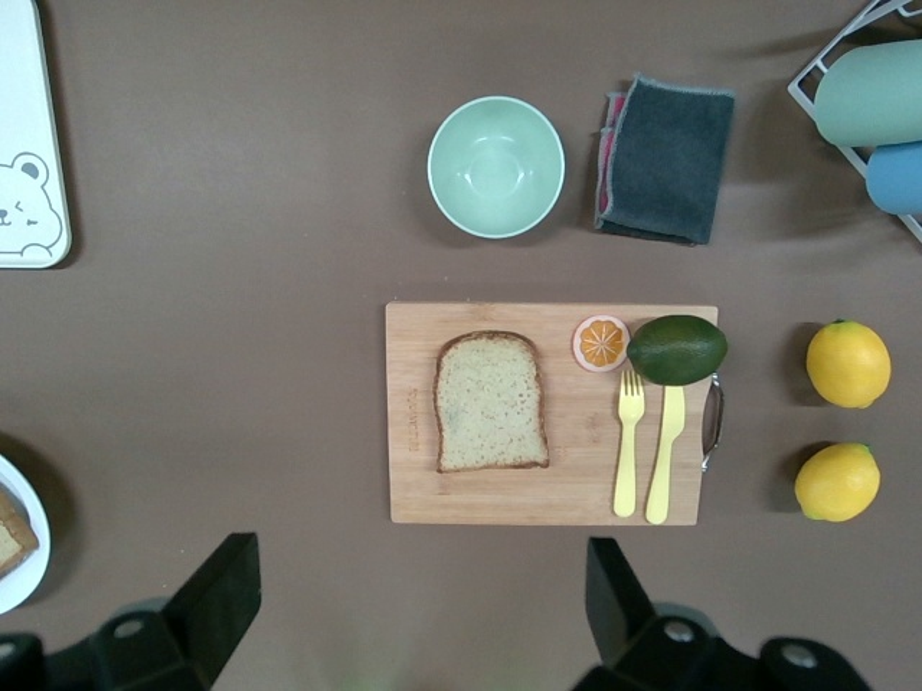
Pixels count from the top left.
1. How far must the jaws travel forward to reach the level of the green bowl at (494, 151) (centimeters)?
about 38.5 cm
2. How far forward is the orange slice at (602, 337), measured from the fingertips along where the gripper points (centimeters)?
about 39.1 cm
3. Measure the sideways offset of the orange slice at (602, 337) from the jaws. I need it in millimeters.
right: 151 mm
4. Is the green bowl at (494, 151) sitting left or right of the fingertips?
right
